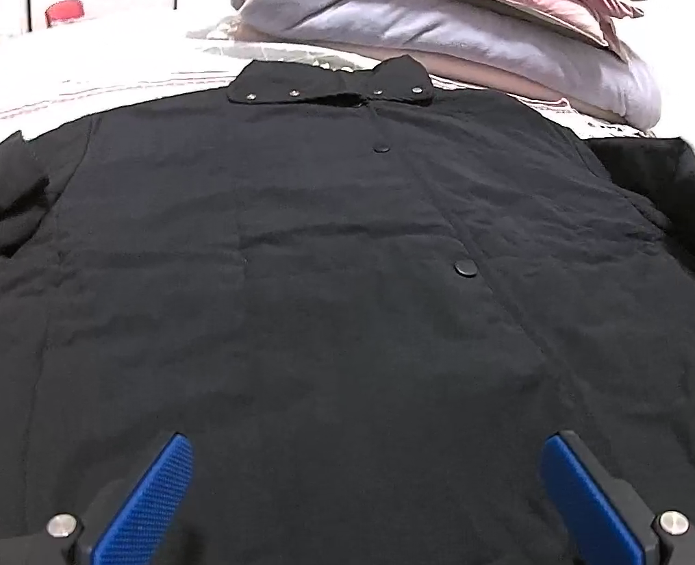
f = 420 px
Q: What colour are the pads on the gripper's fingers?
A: Blue
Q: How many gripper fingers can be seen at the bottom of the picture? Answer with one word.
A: Two
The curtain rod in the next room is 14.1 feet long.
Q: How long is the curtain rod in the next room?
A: 14.1 feet
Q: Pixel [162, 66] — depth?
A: Pixel [162, 66] appears at a camera distance of 65.4 cm.
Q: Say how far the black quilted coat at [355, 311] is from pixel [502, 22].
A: The distance separating the black quilted coat at [355, 311] and pixel [502, 22] is roughly 76.9 cm.
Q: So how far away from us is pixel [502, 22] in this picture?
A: The camera is separated from pixel [502, 22] by 67.2 cm.
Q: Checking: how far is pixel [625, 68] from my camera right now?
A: The camera sees pixel [625, 68] at a depth of 70.3 cm.
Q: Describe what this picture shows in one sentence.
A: A black jacket with a collar is spread out flat, with pillows or folded fabric behind it and two blue-padded gripper fingers in the foreground.
